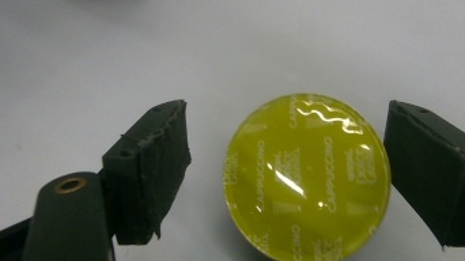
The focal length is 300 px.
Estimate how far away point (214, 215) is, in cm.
11.9
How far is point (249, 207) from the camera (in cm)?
9.4
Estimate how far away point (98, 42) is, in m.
0.159
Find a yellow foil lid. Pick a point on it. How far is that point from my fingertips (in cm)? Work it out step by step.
Where the fingertips would meet: at (281, 114), depth ≈ 11.2 cm
Yellow foil lid: at (307, 171), depth ≈ 8.7 cm
Forward = object depth - fingertip depth = 8.7 - 11.2 = -2.5 cm
Right of the fingertips ≈ 0.6 cm
Down from the fingertips ≈ 1.5 cm
Distance = √(forward² + right² + down²) = √((-2.5)² + 0.6² + 1.5²) = 3.0 cm
